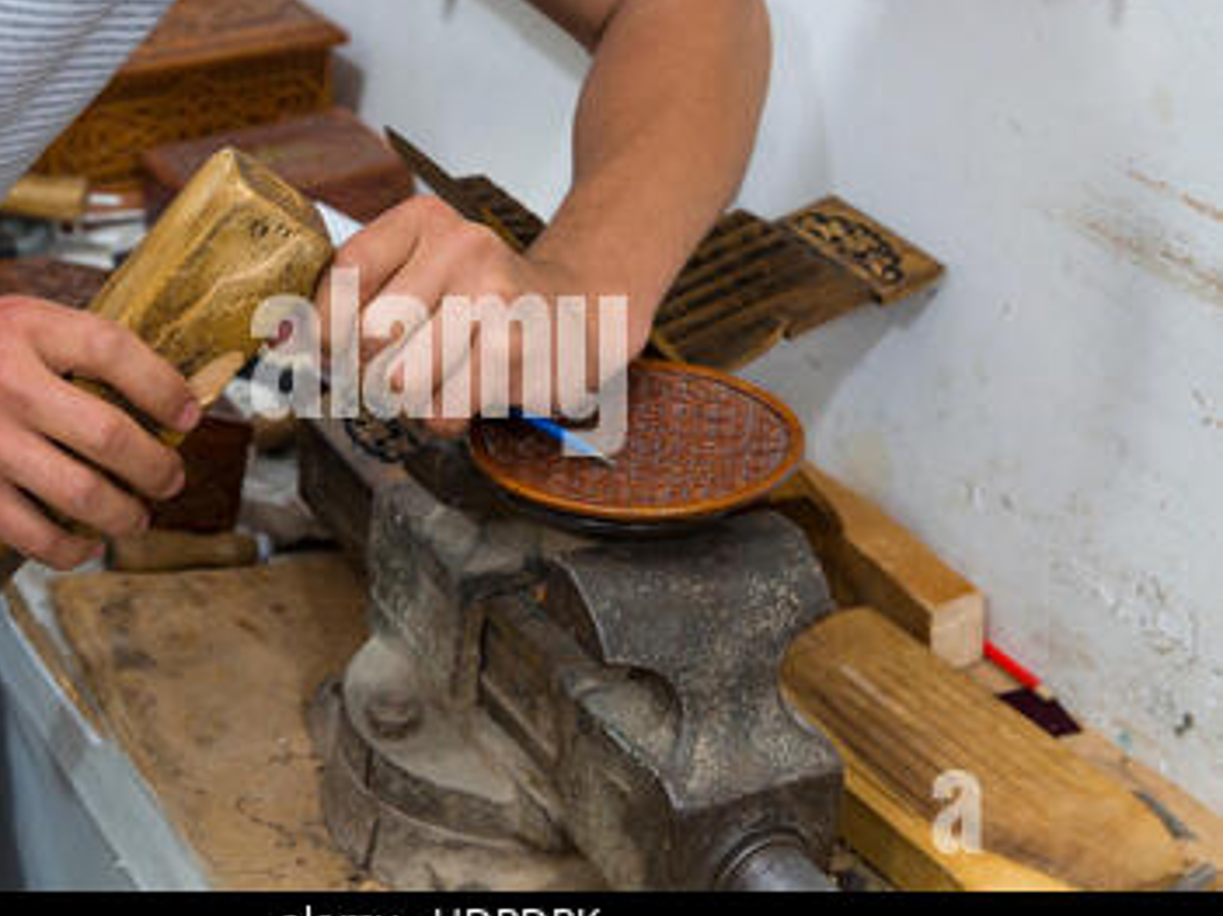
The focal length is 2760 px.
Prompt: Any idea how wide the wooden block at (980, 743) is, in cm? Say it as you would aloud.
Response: Ten centimetres

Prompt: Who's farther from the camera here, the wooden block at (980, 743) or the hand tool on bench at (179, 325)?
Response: The wooden block

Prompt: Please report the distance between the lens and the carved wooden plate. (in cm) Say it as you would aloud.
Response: One hundred twenty-three centimetres

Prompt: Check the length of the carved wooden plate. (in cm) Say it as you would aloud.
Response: Fourteen centimetres

